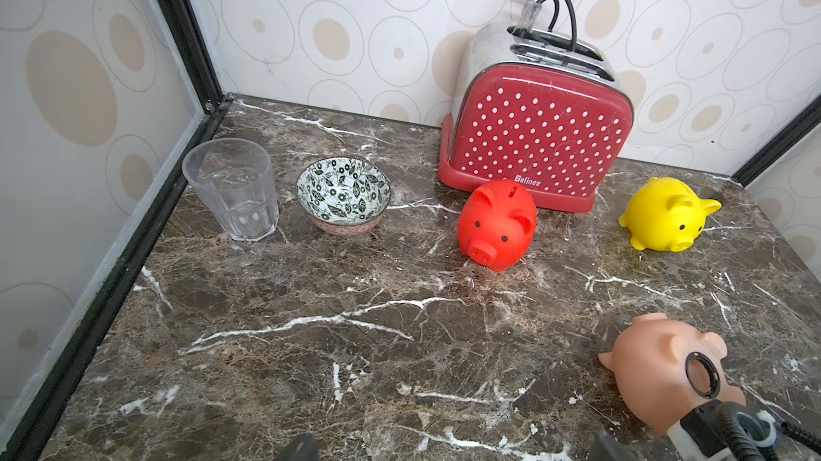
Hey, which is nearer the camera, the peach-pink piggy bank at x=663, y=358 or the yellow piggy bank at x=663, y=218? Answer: The peach-pink piggy bank is closer.
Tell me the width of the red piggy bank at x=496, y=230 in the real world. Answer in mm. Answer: It's about 94 millimetres across.
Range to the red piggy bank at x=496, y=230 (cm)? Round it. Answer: 39 centimetres or so.
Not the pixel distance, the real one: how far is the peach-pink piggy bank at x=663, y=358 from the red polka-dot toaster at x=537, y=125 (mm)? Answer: Around 314 millimetres.
